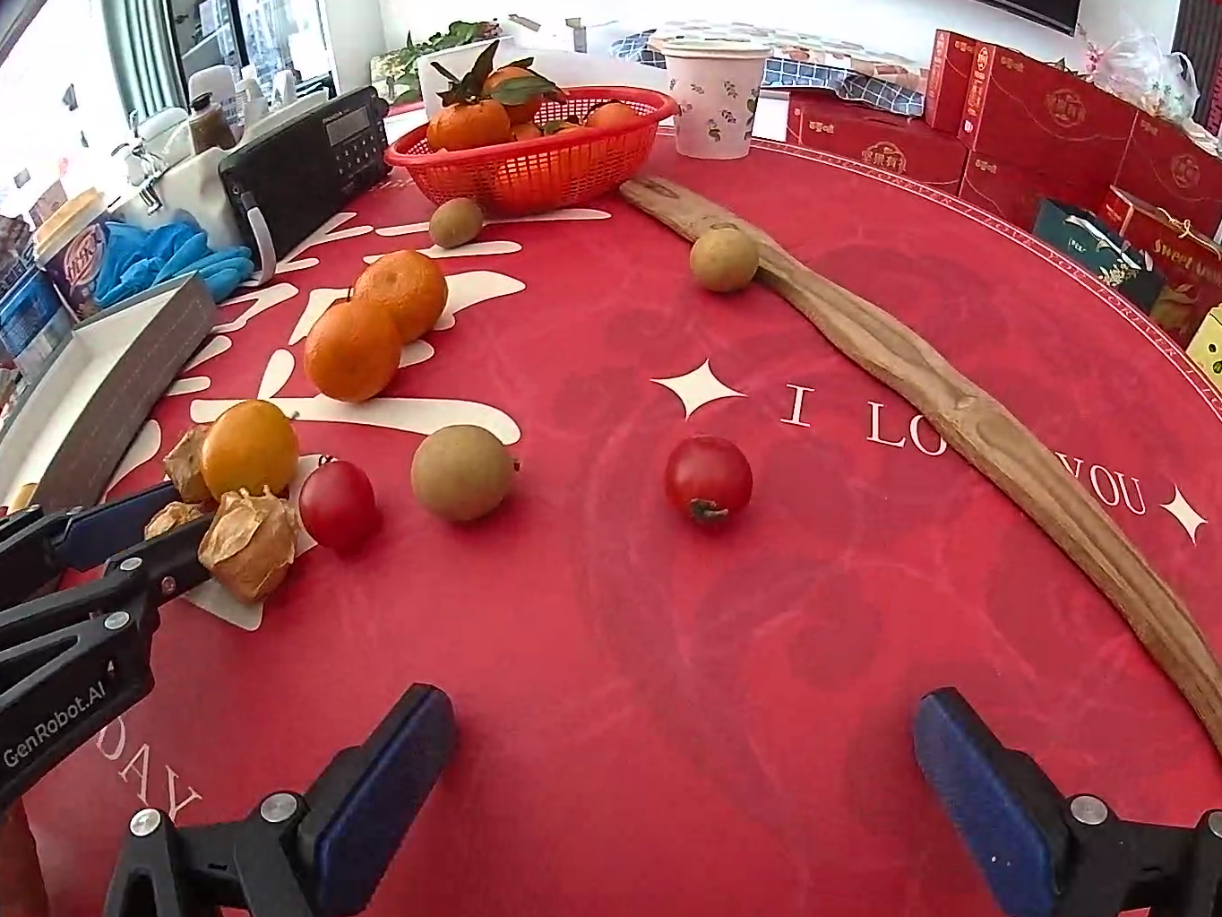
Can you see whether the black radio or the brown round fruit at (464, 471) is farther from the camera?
The black radio is further away.

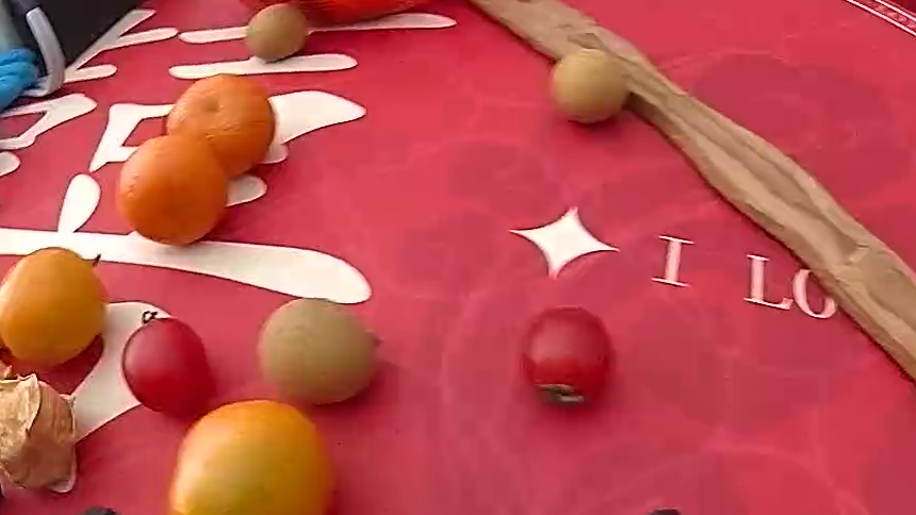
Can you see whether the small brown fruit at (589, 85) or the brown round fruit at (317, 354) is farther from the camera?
The small brown fruit is further away.

